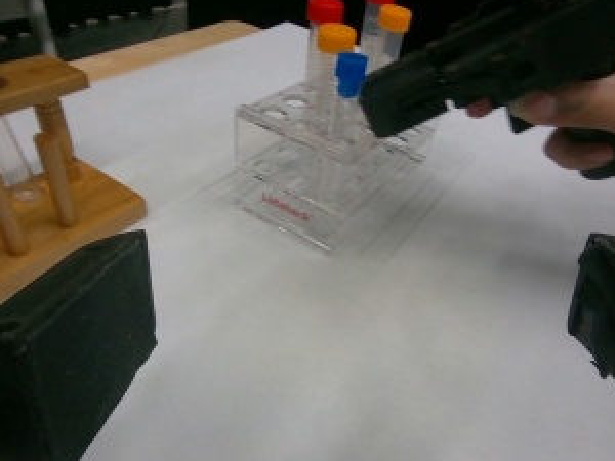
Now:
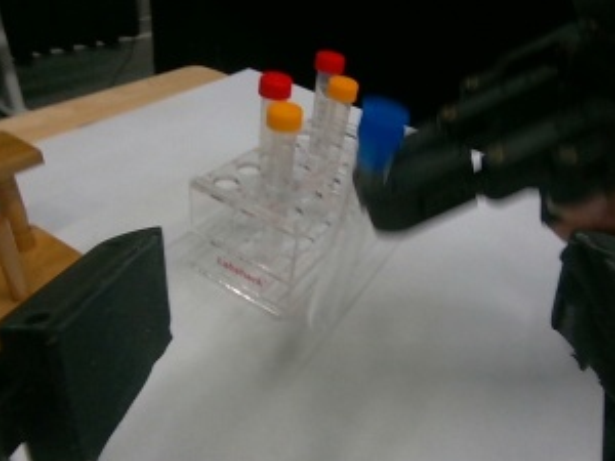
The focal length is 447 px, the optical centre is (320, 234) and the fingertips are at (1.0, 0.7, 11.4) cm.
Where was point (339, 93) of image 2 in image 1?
[391, 21]
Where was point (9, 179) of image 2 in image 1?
[55, 103]
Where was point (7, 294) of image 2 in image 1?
[55, 220]
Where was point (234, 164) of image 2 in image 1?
[280, 97]
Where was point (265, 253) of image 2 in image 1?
[314, 185]
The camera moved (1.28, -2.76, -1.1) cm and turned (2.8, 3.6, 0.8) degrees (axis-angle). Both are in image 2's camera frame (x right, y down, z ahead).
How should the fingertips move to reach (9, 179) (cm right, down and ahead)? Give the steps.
Match in image 1: (55, 103)
Lens distortion: small
With the camera's turn undone = (55, 103) rotated by (-2.8, -3.6, -0.8) degrees = (18, 126)
Parallax in y = 126 - 179 = -53 px
Pixels from centre = 126 - 234 = -108 px
Depth = (focal length × move down - pixels from centre × move ahead) / parallax = (447 × (-2.76) - (-108) × (-1.1)) / (-53) = (-1233.72 - 118.8) / (-53) = -1352.52 / (-53) = 25.5 cm
Right of the camera ≈ -17.9 cm
Down from the camera ≈ -3.2 cm
Offset = (right, down, depth) - fingertips = (-17.9, -3.2, 25.5) - (1.0, 0.7, 11.4) = (-18.9, -3.9, 14.1) cm
Would closing now pinch that exact spot? no
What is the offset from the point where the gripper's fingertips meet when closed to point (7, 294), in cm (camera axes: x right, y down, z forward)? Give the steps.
Match in image 1: (55, 220)
Lens distortion: small
With the camera's turn undone = (55, 220) rotated by (-2.8, -3.6, -0.8) degrees = (16, 246)
Parallax in y = 246 - 294 = -48 px
Pixels from centre = 246 - 234 = 12 px
Depth = (focal length × move down - pixels from centre × move ahead) / parallax = (447 × (-2.76) - 12 × (-1.1)) / (-48) = (-1233.72 - (-13.2)) / (-48) = -1220.52 / (-48) = 25.4 cm
Right of the camera ≈ -18.0 cm
Down from the camera ≈ 3.4 cm
Offset = (right, down, depth) - fingertips = (-18.0, 3.4, 25.4) - (1.0, 0.7, 11.4) = (-19.0, 2.7, 14.0) cm
Would closing now pinch that exact spot? no
